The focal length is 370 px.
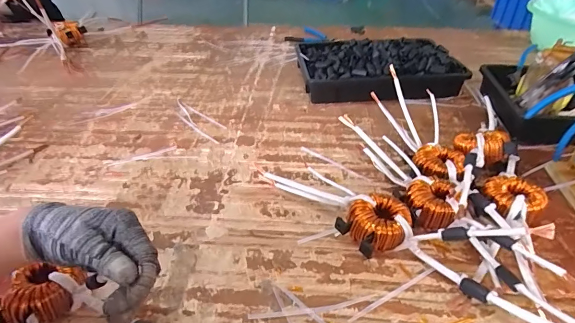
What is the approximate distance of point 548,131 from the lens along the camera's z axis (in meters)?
0.679

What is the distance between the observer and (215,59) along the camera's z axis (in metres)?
1.024

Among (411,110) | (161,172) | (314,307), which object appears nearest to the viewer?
(314,307)

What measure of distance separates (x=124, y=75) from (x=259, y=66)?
347mm

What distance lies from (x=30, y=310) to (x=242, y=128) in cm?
45.2

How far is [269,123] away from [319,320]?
1.409ft

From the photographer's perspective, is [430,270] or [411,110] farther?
[411,110]

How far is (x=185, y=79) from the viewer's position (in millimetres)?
923

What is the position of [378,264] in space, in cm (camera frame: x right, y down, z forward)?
(11.8, 13.3, 48.0)

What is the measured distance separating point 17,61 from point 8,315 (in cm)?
86.3

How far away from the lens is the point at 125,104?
80.6 cm

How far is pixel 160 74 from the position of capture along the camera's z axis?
3.107ft

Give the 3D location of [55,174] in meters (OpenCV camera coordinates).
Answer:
(-0.387, 0.022, 0.619)

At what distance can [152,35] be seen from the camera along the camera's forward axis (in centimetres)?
118.1

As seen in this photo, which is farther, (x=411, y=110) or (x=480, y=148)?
(x=411, y=110)

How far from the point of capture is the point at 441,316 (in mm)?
422

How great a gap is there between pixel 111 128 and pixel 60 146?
9.8 centimetres

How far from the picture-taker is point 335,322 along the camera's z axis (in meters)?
0.415

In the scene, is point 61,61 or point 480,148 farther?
point 61,61

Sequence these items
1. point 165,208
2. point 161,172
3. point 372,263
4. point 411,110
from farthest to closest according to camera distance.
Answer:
point 411,110, point 161,172, point 165,208, point 372,263

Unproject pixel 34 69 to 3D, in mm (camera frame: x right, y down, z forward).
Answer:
(-678, -246, 996)

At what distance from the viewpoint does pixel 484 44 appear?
108.0 cm

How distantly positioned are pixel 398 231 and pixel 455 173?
0.156m
